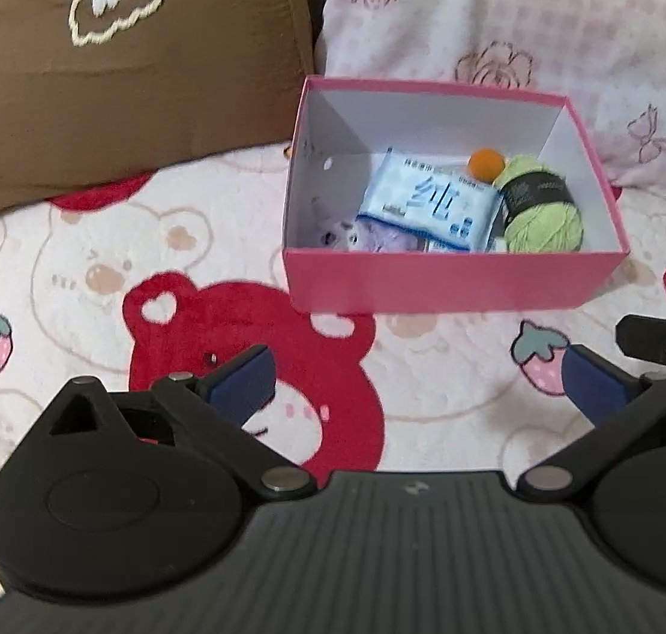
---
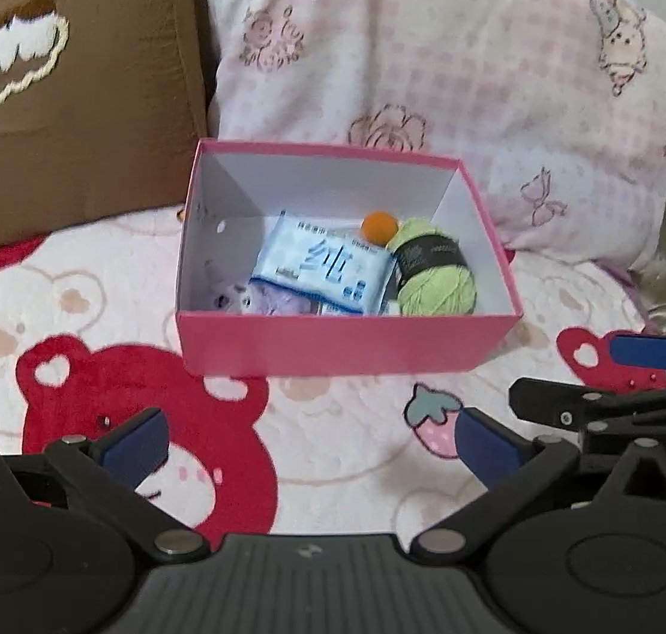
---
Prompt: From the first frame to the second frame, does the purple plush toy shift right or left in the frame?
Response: Left.

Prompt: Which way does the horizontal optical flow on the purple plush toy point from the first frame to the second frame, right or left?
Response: Left.

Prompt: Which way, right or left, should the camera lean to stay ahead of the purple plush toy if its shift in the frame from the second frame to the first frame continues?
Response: Right.

